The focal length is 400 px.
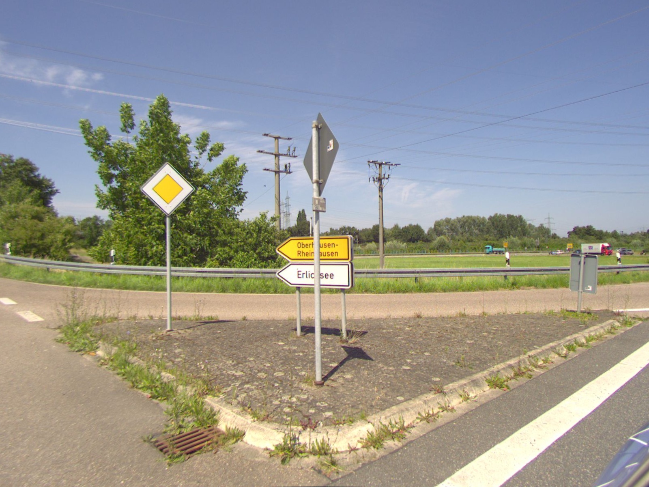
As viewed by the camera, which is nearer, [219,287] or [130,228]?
[219,287]

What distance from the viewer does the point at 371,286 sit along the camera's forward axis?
1390 centimetres

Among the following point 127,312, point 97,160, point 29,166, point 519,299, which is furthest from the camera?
point 29,166

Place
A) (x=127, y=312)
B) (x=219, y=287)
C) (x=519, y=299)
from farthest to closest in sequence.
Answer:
(x=219, y=287), (x=519, y=299), (x=127, y=312)

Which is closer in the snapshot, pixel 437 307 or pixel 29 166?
pixel 437 307

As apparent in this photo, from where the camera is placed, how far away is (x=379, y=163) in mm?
50834

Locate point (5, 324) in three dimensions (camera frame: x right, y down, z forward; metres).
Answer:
(-5.97, 1.46, 7.47)

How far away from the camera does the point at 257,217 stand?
18.6 m

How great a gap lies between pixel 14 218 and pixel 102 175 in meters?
16.6

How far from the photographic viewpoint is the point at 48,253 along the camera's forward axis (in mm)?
28956

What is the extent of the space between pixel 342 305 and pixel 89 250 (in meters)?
15.0

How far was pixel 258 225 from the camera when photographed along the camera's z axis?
17.8 metres

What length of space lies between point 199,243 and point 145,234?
9.10 ft

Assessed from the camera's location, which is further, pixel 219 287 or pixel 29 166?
pixel 29 166

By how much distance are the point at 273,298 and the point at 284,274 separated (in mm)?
5874

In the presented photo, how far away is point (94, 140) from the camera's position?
17254 millimetres

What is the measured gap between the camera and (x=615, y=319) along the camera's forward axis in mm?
7616

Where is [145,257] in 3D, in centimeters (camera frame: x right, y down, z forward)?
(-789, 60, 1767)

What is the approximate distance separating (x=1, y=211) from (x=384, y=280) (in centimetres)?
3262

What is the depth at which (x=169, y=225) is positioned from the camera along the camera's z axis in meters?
17.3

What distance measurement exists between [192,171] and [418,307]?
43.6 feet

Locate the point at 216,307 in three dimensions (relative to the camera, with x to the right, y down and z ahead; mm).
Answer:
(-2667, 1531, 9944)

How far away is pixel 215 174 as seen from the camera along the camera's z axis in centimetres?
2010
